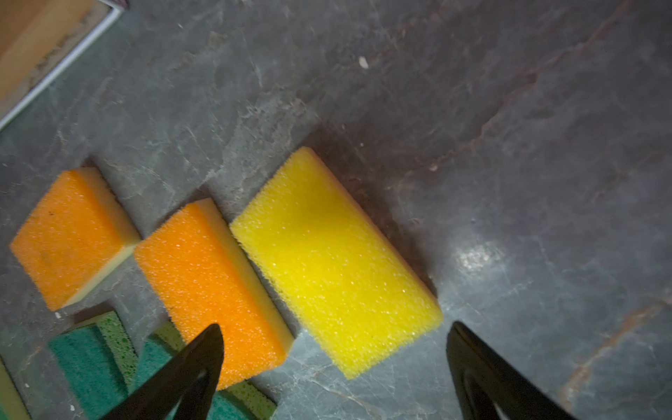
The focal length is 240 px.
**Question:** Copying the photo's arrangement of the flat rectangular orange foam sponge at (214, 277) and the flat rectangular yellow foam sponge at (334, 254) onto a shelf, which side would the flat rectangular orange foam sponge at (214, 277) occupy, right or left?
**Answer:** left

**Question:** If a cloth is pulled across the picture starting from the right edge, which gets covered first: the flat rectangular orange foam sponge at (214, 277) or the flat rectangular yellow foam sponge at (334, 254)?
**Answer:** the flat rectangular yellow foam sponge

